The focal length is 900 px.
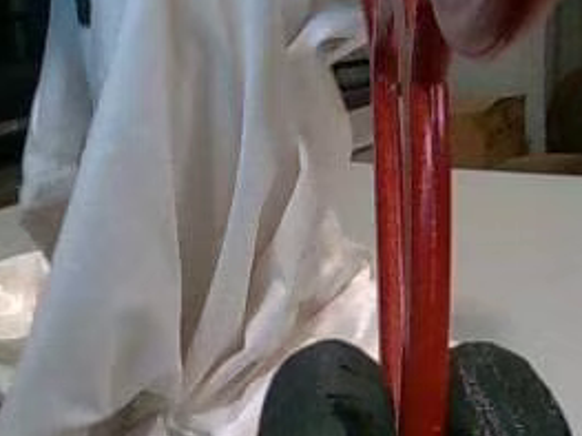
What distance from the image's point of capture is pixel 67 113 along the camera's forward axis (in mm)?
329

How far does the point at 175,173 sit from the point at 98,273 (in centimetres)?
4.5

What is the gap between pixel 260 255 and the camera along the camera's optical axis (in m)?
0.35

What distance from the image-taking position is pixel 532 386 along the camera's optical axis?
0.08m

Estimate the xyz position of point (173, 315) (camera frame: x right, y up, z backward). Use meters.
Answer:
(-0.042, -0.036, -0.325)

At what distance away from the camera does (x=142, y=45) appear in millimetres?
298

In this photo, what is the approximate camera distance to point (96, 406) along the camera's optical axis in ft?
1.05

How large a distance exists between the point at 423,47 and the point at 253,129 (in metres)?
0.25

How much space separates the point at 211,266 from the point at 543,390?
0.899 ft

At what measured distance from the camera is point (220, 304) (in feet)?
1.14

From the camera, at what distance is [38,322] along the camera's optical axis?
31.9cm

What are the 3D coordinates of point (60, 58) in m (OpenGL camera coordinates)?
(-0.080, 0.055, -0.326)

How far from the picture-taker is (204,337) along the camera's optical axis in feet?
1.14

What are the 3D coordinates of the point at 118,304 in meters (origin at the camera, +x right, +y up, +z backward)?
(-0.060, -0.031, -0.315)

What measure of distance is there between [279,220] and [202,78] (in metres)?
0.07

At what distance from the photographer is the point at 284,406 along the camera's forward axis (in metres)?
0.08

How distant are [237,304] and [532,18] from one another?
292mm
